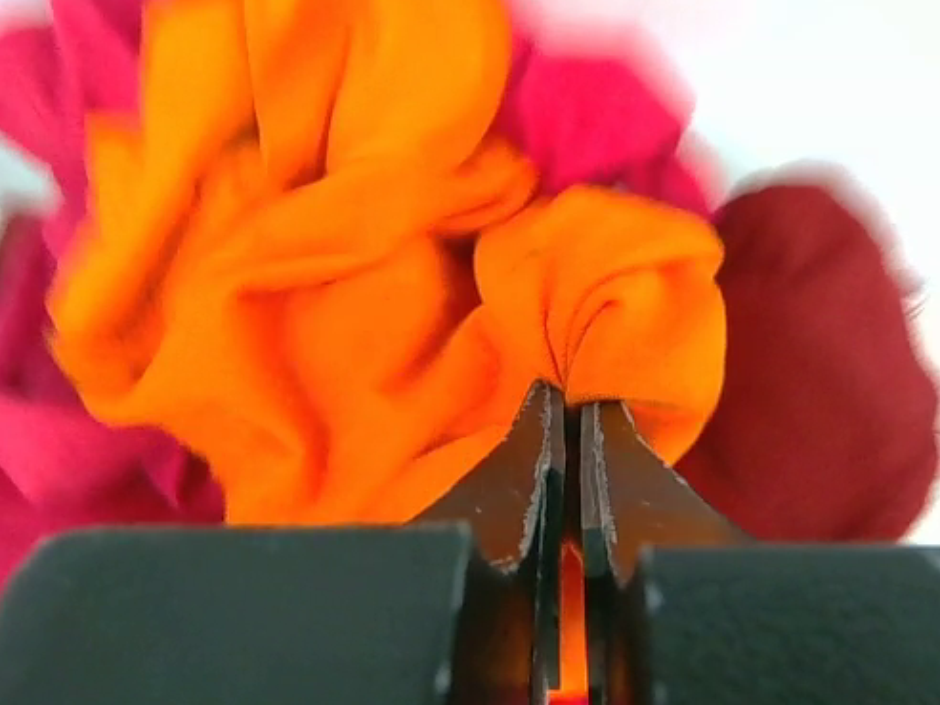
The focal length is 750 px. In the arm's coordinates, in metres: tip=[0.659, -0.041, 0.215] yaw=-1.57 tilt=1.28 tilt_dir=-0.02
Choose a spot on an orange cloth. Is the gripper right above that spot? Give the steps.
Orange cloth: at (320, 281)
Going straight down, the gripper lands at: (575, 396)
Gap right in the image ≈ -0.062 m
Gap up in the image ≈ 0.035 m
Image right, in the arm's axes = (cos(yaw), sin(yaw)) = (cos(-1.57), sin(-1.57)) = (0.001, -1.000)
Image up, in the arm's axes = (-sin(yaw), cos(yaw)) = (1.000, 0.001)
Move = gap right * image right + gap up * image up = -0.062 * (0.001, -1.000) + 0.035 * (1.000, 0.001) = (0.035, 0.062) m
Goal = tip + move = (0.659, -0.041) + (0.035, 0.062) = (0.694, 0.021) m
Length of the move = sqrt(0.035^2 + 0.062^2) = 0.071 m
Lined up (within 0.02 m)? 0.071 >= 0.02, so no
